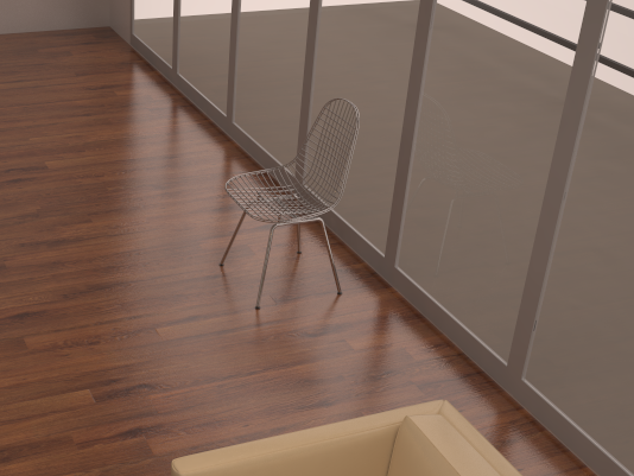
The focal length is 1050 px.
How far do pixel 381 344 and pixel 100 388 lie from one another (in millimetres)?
1307

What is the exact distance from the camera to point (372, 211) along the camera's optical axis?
17.6 feet

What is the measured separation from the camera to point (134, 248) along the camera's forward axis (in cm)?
541

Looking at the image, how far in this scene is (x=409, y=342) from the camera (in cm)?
483

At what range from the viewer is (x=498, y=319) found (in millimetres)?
4528

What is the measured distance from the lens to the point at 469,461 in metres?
2.77

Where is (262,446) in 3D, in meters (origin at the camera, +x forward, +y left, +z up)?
(2.78, 0.14, -0.56)

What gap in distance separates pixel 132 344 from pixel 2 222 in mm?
1404

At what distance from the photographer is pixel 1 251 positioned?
5.26m

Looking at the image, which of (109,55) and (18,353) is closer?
(18,353)

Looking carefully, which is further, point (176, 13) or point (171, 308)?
point (176, 13)

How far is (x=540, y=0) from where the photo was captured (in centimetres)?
404

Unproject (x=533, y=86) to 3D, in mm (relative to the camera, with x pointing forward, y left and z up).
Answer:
(4131, -818, 574)

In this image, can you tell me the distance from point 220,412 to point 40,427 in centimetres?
72

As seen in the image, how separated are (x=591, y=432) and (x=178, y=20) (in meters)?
4.52

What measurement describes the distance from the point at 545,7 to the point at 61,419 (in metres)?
2.43

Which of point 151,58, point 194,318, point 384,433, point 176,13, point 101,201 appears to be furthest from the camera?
point 151,58

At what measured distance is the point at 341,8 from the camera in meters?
5.36

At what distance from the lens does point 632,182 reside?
147 inches

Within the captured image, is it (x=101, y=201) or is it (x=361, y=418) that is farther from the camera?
(x=101, y=201)

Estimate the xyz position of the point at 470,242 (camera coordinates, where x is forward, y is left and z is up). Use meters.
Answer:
(4.63, -0.66, -0.02)

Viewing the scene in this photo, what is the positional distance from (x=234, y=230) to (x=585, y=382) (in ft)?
7.41

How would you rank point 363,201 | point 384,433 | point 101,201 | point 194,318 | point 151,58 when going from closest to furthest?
point 384,433, point 194,318, point 363,201, point 101,201, point 151,58
